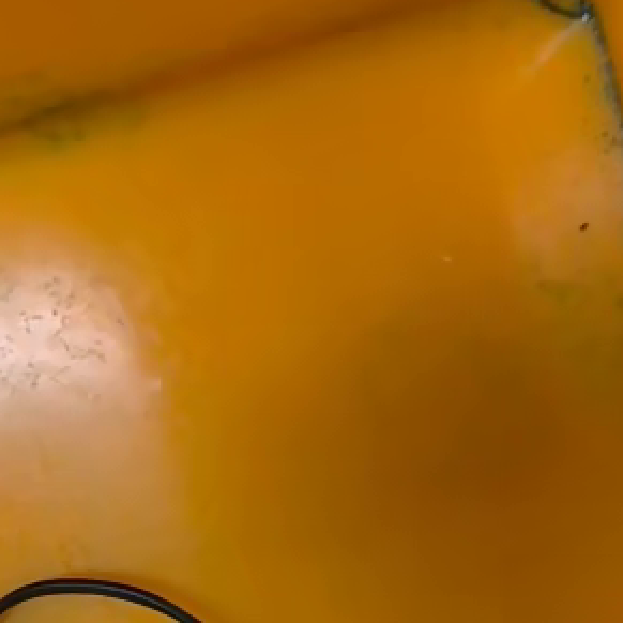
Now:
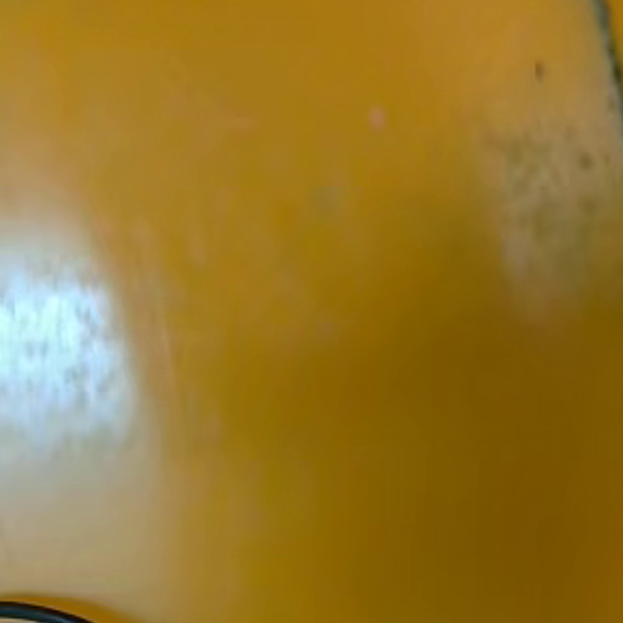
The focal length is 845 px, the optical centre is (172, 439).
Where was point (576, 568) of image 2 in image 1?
out of view
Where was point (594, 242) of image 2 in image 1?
out of view
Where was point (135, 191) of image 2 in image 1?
[235, 321]
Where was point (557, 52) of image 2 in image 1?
[599, 211]
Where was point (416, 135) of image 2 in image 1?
[477, 279]
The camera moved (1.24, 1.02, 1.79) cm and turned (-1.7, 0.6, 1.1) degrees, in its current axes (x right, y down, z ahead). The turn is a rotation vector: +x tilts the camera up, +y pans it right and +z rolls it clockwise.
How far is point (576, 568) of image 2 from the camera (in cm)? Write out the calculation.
Match in image 1: out of view, so can't triangulate
Estimated depth ≈ 10.9 cm
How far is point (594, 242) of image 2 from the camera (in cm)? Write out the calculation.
Match in image 1: out of view, so can't triangulate
Estimated depth ≈ 10.7 cm
